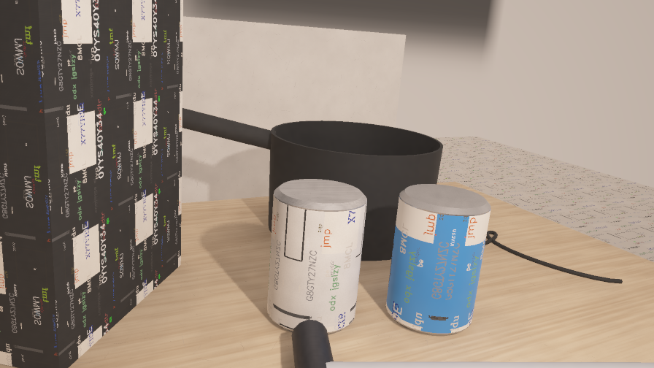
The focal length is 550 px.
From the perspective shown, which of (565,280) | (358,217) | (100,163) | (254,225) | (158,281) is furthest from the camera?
(254,225)

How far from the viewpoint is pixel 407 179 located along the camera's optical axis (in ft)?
1.87

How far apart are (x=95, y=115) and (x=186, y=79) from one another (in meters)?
0.53

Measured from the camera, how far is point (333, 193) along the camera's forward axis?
1.409 ft

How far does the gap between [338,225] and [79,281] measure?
0.597 feet

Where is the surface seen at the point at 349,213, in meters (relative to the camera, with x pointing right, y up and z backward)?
(0.017, -0.022, -0.410)

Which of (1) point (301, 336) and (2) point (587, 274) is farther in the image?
(2) point (587, 274)

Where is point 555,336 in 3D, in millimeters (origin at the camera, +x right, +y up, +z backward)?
(192, -129, -464)

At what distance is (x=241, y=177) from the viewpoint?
0.97 metres

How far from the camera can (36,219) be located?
33.4cm

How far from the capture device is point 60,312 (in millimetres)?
353

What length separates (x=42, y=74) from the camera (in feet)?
1.01

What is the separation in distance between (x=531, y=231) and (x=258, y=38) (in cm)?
52.4

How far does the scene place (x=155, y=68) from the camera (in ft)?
1.44

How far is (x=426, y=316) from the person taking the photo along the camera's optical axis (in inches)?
17.38

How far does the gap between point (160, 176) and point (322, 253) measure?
0.16m

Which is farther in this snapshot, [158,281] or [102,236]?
[158,281]

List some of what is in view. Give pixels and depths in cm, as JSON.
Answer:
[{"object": "can", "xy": [315, 253], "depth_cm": 41.1}]
